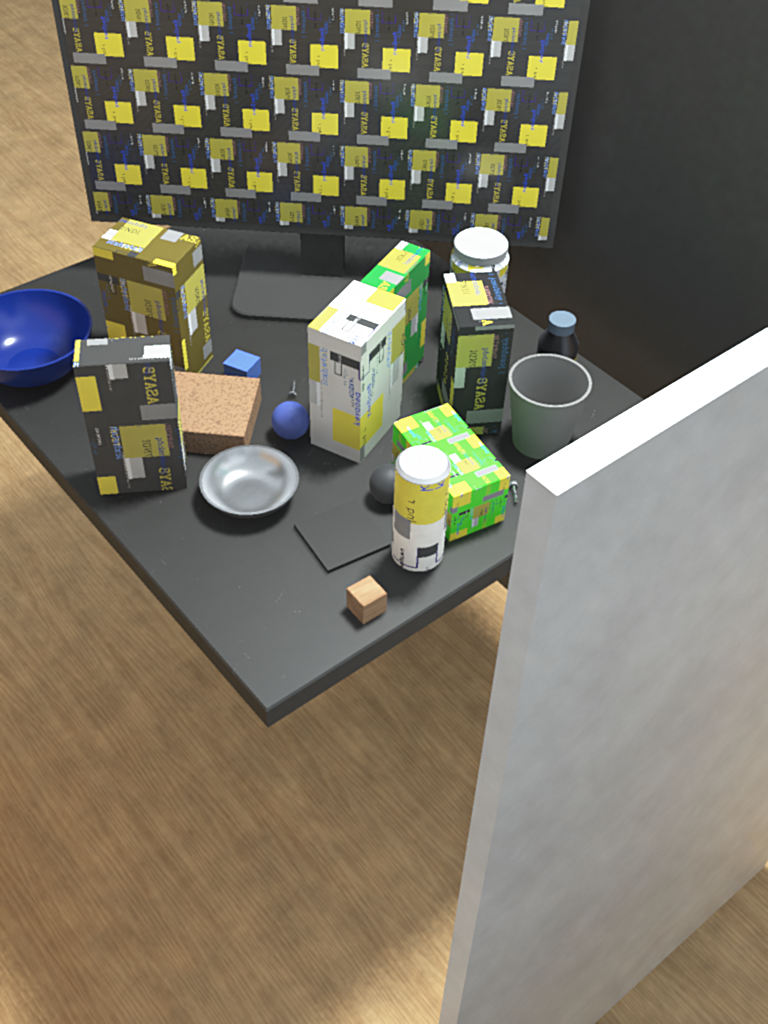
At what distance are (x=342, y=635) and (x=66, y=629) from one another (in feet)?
2.992

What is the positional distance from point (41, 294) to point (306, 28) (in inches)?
17.56

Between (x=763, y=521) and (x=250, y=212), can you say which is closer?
(x=763, y=521)

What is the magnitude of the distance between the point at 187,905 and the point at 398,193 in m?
0.983

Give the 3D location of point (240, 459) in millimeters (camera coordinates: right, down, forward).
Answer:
(-158, -58, 1270)

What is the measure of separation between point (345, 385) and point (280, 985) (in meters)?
0.808

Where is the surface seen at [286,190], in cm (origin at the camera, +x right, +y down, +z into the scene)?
(-12.0, -39.5, 142.0)

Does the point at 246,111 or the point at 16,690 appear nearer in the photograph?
the point at 246,111

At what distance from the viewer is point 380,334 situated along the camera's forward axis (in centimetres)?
120.4

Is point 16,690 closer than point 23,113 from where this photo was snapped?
Yes

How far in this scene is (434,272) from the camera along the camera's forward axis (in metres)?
1.549

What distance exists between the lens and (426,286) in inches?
52.55

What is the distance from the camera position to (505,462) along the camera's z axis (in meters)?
1.299

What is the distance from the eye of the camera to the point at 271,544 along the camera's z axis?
3.953 feet

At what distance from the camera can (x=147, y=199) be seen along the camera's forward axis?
1442mm

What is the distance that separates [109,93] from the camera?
4.406 ft

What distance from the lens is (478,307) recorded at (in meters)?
1.237

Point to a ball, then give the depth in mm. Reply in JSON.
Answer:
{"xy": [290, 420], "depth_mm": 1285}
